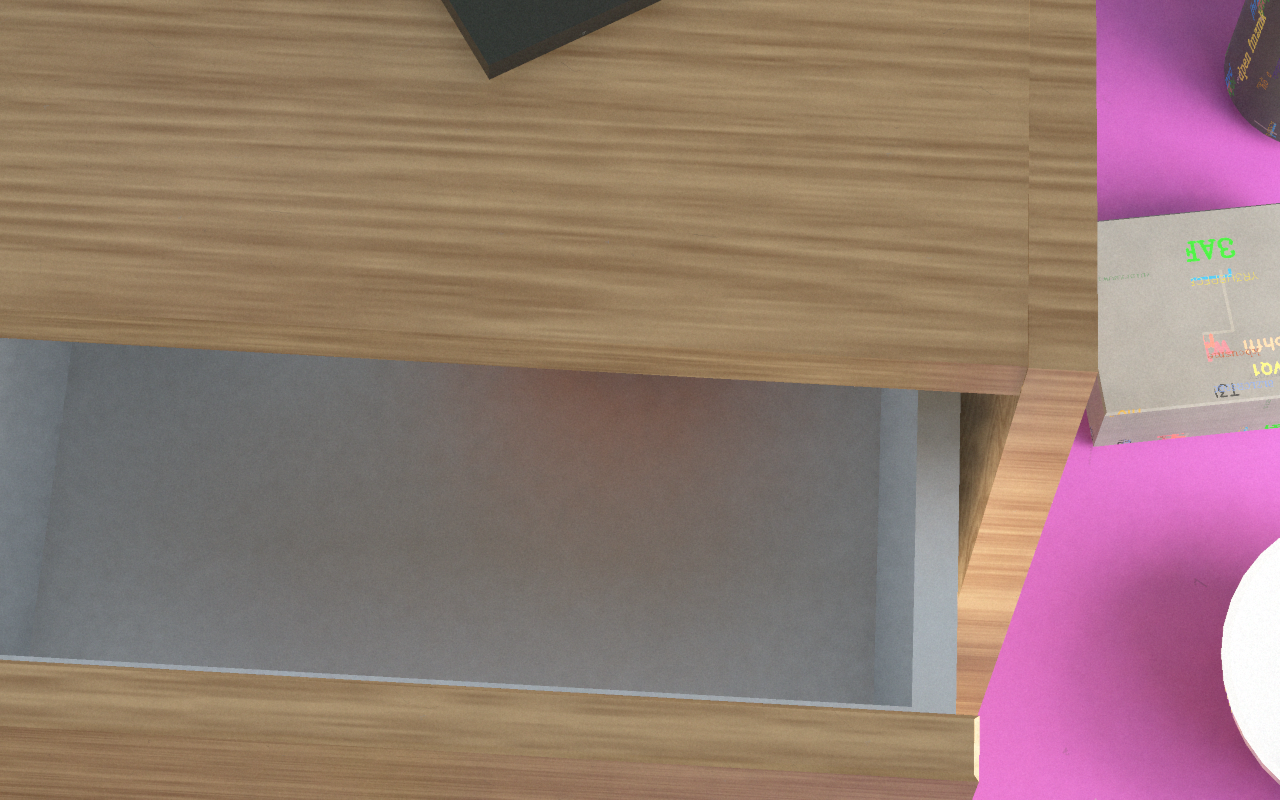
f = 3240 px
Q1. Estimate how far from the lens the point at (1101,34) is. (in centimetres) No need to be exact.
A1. roughly 122 cm

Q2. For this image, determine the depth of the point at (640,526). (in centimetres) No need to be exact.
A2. roughly 69 cm

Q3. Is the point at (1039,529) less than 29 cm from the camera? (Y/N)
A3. N

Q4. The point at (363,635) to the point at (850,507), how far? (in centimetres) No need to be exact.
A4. roughly 11 cm

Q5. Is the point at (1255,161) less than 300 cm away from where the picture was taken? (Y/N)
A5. Y

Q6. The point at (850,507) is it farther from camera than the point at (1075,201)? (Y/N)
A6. Y

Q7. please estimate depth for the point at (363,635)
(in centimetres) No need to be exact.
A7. roughly 68 cm

